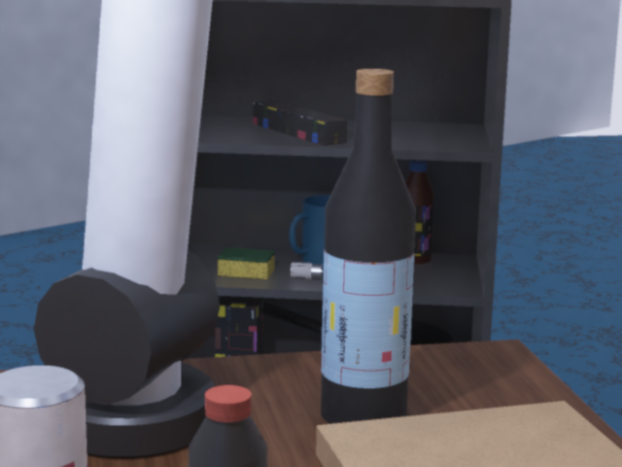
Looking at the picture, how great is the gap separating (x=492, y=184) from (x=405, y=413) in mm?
893

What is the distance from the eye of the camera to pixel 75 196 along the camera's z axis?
415.3cm

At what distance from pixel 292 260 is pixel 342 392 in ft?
3.611

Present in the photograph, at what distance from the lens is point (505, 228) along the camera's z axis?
13.799ft

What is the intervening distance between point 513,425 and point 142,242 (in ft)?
1.095

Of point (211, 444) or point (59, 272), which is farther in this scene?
point (59, 272)

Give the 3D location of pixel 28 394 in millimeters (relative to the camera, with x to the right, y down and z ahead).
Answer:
(-185, 105, 809)

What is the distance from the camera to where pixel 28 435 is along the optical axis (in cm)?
80.4

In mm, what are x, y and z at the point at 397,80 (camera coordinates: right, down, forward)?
(148, -263, 2124)

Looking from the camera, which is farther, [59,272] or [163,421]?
[59,272]

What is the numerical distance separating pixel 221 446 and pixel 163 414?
0.205 meters

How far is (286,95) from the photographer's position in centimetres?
214.6

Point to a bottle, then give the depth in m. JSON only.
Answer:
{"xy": [367, 270], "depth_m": 1.012}

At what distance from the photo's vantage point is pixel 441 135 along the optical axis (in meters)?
2.027

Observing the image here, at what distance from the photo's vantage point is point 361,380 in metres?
1.039

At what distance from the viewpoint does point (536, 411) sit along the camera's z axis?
1.034 m

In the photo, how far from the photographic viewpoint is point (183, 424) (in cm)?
100.2

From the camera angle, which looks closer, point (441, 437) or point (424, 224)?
point (441, 437)
